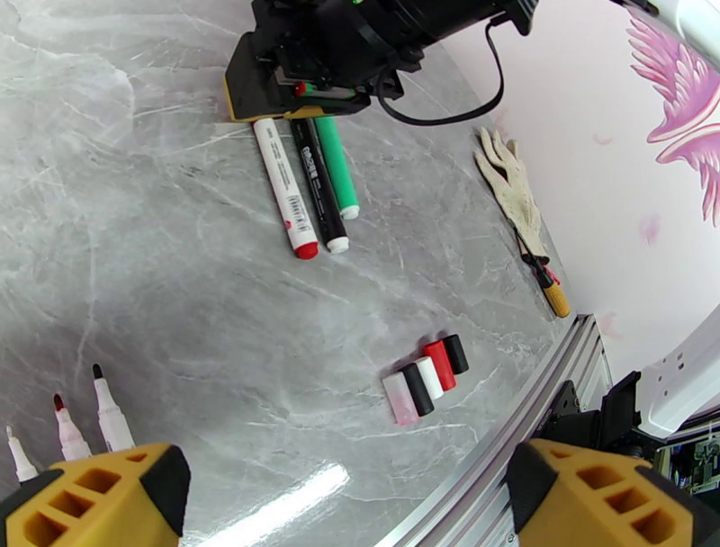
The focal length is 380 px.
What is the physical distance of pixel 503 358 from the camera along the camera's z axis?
1.161 ft

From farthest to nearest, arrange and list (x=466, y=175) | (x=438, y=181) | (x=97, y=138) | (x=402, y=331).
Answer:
(x=466, y=175) > (x=438, y=181) > (x=402, y=331) > (x=97, y=138)

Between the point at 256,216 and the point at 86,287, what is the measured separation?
0.12m

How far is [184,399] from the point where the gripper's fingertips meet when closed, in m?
0.13

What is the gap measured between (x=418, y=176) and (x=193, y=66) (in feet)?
0.77

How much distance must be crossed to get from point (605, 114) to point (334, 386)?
590mm

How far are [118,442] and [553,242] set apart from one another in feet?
2.16

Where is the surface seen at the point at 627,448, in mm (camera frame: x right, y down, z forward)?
(260, 154, 251)

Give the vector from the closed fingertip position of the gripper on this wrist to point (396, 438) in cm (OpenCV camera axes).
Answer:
(3.0, 6.0, 16.0)

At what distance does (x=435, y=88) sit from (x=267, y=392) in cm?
44.4

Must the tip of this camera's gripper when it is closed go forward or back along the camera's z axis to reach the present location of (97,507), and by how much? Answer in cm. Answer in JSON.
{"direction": "back", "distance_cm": 3.6}

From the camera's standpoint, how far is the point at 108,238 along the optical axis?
17.6cm

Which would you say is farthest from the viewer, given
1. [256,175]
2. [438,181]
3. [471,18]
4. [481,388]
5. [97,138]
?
[438,181]

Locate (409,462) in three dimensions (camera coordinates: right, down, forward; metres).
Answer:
(0.042, 0.129, 0.249)

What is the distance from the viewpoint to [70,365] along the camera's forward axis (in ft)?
0.48

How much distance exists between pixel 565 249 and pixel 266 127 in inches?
21.42

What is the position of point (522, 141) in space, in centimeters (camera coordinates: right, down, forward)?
(29.6, -24.6, 56.9)

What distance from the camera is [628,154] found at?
451 mm

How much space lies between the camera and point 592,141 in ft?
1.60

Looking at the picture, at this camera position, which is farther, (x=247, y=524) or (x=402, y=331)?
(x=402, y=331)

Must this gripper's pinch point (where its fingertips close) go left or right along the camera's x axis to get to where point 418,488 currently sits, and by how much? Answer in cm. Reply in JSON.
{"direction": "right", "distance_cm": 4.7}

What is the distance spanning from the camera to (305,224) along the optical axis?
9.52 inches

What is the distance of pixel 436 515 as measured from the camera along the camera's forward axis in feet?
0.82

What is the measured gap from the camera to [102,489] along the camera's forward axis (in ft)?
0.21

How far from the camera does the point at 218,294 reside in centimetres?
20.8

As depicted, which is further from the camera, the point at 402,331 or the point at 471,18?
the point at 402,331

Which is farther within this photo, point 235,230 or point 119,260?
point 235,230
